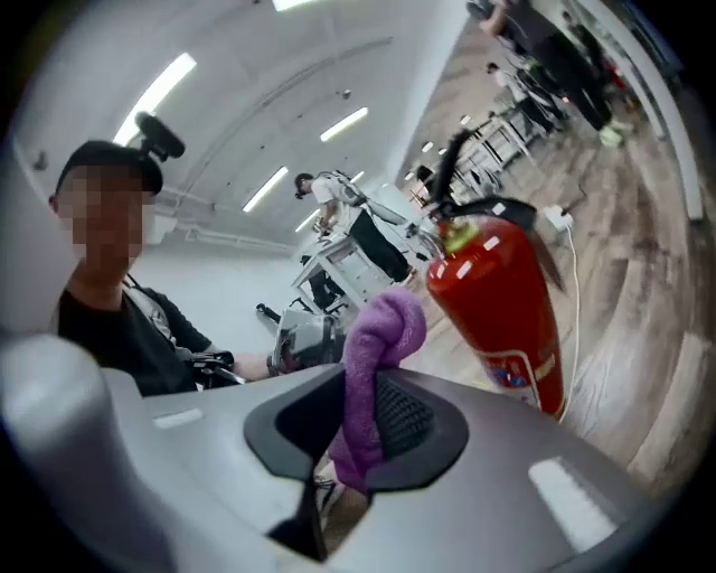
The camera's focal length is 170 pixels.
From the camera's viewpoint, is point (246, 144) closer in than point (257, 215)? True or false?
True

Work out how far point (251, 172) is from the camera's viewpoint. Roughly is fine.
I'd estimate 10 ft.

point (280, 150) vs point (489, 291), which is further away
Point (280, 150) is the more distant one.

